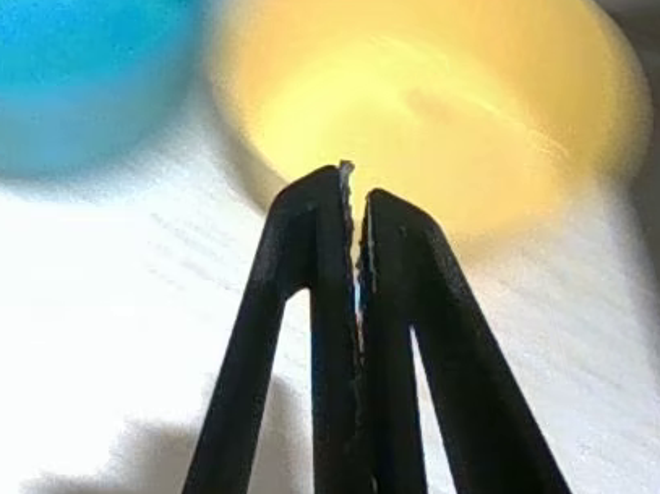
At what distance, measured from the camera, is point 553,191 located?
0.338 m

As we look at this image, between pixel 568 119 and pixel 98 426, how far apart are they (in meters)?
0.176

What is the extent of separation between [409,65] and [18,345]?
0.167 meters

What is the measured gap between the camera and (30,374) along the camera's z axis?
307 mm

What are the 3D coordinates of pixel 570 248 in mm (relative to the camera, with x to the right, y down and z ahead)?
(77, 1, 350)

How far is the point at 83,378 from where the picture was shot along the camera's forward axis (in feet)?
1.015

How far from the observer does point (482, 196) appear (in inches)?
13.75

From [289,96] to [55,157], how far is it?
8.5 centimetres

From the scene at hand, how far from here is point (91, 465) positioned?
29.5 cm

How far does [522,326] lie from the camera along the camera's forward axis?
334 mm

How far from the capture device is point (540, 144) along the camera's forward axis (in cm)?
35.6

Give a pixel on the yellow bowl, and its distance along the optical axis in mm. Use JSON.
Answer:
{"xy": [432, 72], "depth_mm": 375}

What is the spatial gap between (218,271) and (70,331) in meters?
0.050

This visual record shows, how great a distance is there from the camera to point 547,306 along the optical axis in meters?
0.338

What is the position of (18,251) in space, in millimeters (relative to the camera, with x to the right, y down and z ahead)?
(-99, 2, 330)
